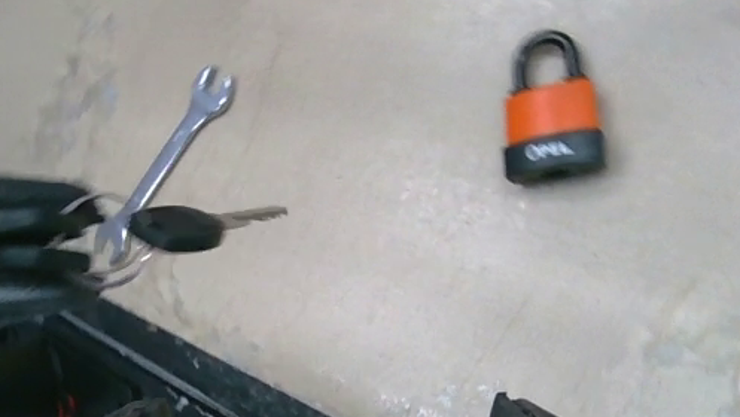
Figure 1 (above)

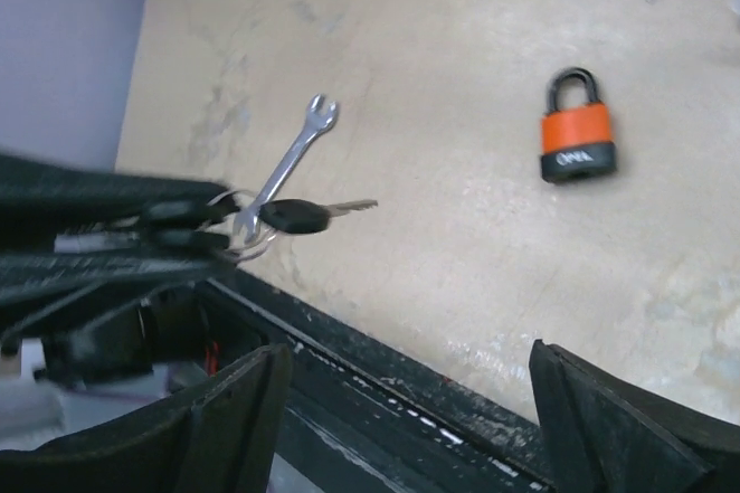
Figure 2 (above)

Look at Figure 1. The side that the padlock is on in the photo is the right.
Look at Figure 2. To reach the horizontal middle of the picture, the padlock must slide left.
